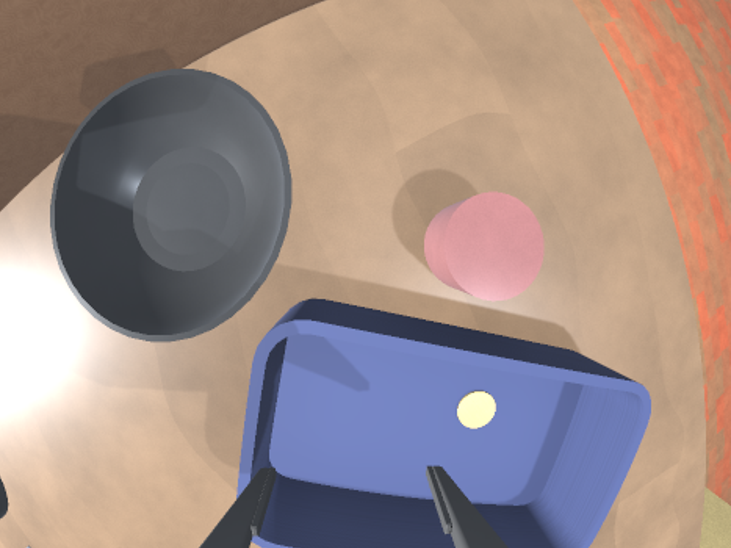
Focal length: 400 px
Prompt: Which lies at the greater depth: the cylinder at pixel (486, 246) or the coin at pixel (476, 409)? Tell me briefly.
Response: It would be the coin.

Prompt: Camera-to-bin at pixel (407, 421) range? Tell me briefly.
Response: The bin at pixel (407, 421) sits about 8.1 in away.

Prompt: Guess how far point (86, 324) is from the lens. Tell me briefly.
Response: That's 7.8 in.

